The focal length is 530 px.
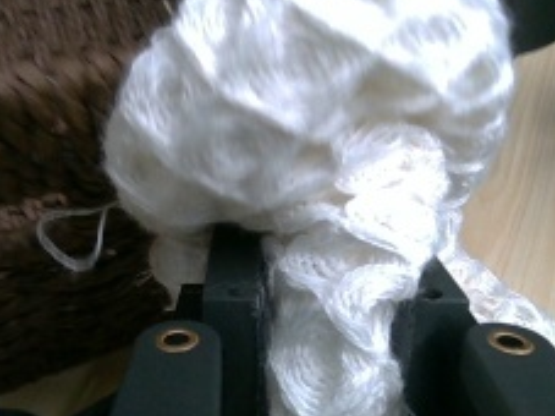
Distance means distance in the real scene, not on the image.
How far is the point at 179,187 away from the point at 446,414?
2.06 inches

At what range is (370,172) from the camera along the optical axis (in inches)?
3.06

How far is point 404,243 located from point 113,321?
0.11 metres

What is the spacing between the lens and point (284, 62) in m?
0.07

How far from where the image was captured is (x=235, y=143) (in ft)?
0.24

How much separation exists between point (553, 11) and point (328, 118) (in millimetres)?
46

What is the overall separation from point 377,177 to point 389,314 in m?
0.02

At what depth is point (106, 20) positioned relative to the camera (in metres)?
0.24

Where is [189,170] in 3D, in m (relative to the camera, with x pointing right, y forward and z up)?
(-0.013, 0.078, 0.006)

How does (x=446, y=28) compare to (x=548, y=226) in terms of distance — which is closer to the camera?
(x=446, y=28)

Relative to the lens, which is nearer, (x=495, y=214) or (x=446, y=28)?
(x=446, y=28)

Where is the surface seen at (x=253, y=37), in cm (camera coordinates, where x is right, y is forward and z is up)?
(-0.3, 7.1, 2.2)

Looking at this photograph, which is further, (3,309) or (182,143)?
(3,309)

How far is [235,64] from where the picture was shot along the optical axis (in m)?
0.07

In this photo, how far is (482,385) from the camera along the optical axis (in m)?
0.06

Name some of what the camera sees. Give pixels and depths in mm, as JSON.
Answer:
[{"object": "cloth", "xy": [321, 86], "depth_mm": 73}]

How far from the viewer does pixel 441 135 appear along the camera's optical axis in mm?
83

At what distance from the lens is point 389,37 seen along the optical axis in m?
0.07
